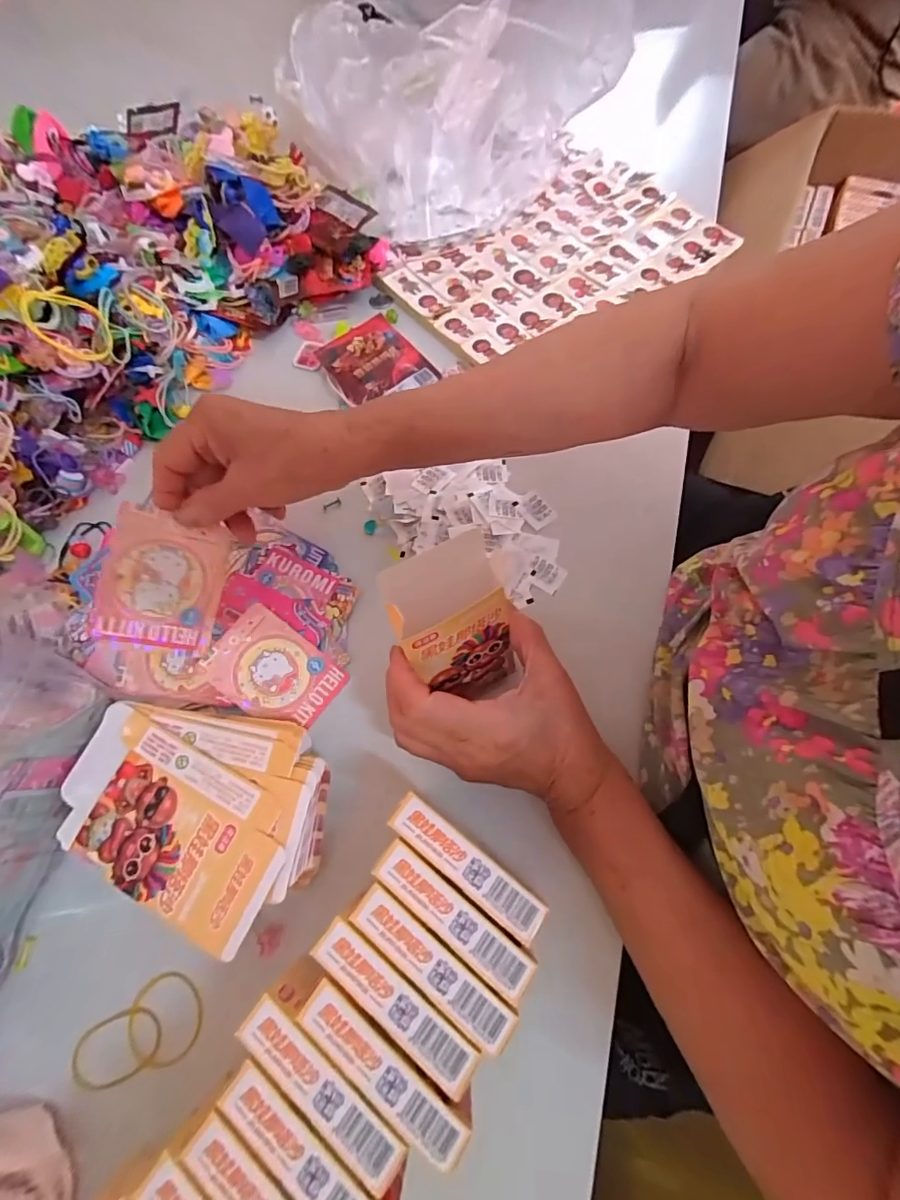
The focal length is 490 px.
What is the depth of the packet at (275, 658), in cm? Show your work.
Edge pixels: (220, 638), (319, 715)
Actual span ≈ 8.8 cm
Span in the image = √((319 − 220)² + (715 − 638)²) = 125 px
Distance = focal length × actual span / span in the image = 490 × 8.8 / 125 = 34.5 cm
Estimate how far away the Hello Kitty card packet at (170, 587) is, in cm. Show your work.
Edge pixels: (167, 513), (134, 645)
Actual span ≈ 8.6 cm
Span in the image = √((167 − 134)² + (645 − 513)²) = 136 px
Distance = focal length × actual span / span in the image = 490 × 8.6 / 136 = 31.0 cm
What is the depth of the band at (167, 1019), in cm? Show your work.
Edge pixels: (166, 971), (165, 1068)
Actual span ≈ 5.6 cm
Span in the image = √((166 − 165)² + (1068 − 971)²) = 97 px
Distance = focal length × actual span / span in the image = 490 × 5.6 / 97 = 28.3 cm
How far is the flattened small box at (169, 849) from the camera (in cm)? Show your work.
Edge pixels: (70, 772), (267, 896)
Actual span ≈ 13.5 cm
Span in the image = √((267 − 70)² + (896 − 772)²) = 233 px
Distance = focal length × actual span / span in the image = 490 × 13.5 / 233 = 28.4 cm
